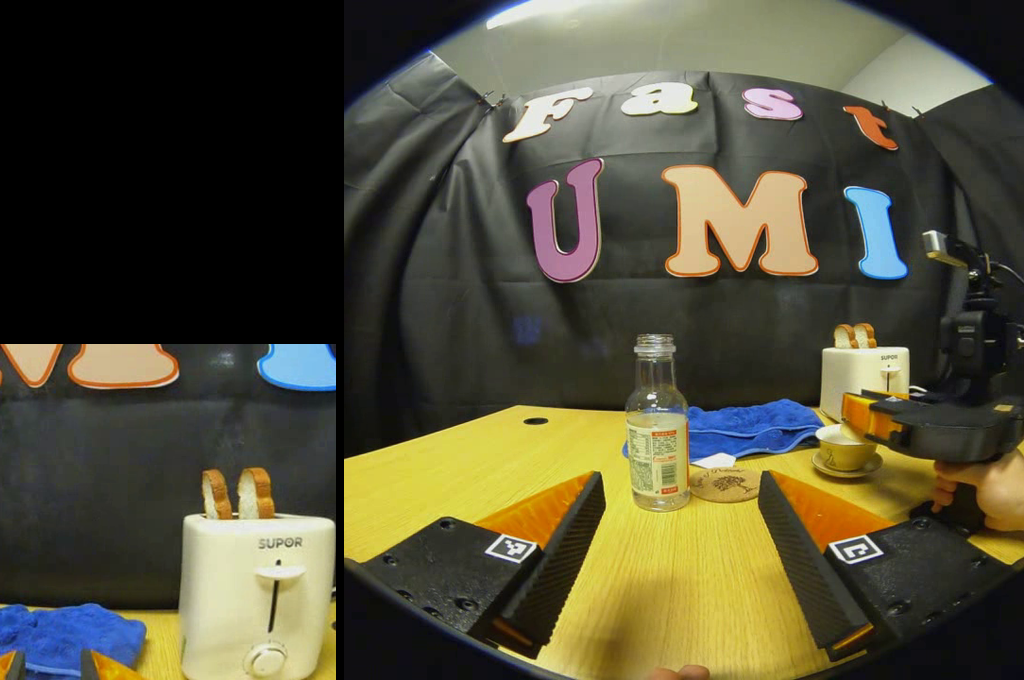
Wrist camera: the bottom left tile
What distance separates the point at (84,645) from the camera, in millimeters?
About 309 millimeters

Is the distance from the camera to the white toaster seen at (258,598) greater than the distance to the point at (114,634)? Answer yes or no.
No

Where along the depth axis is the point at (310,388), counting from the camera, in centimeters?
About 50.8 centimeters

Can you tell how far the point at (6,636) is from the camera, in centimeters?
About 31.6 centimeters

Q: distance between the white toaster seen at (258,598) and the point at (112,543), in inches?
About 10.9 inches

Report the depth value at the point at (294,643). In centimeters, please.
About 28.4 centimeters

